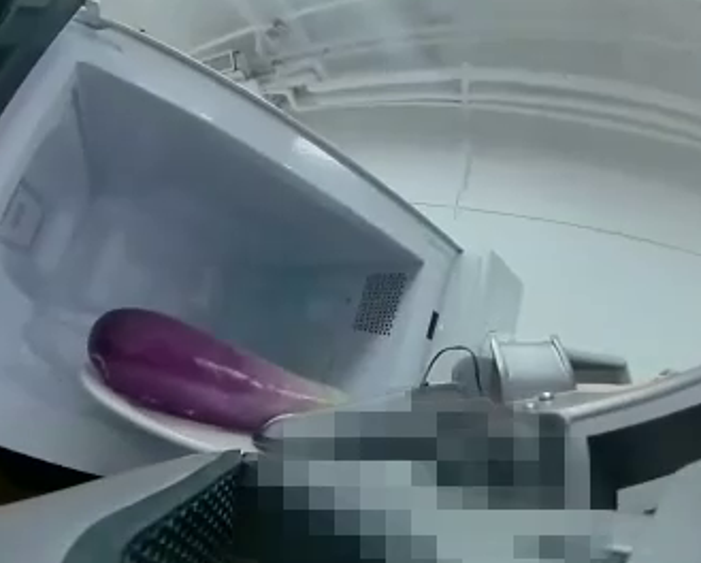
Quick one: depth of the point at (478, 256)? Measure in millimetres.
Its depth is about 286 mm.
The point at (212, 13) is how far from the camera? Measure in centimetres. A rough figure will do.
Looks like 221 cm.
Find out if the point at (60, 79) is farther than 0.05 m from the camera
yep
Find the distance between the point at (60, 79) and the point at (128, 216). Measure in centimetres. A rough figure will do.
26 cm
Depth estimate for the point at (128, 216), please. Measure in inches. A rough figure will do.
13 in from the camera.
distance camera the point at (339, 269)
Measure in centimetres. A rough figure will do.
That's 34 cm.
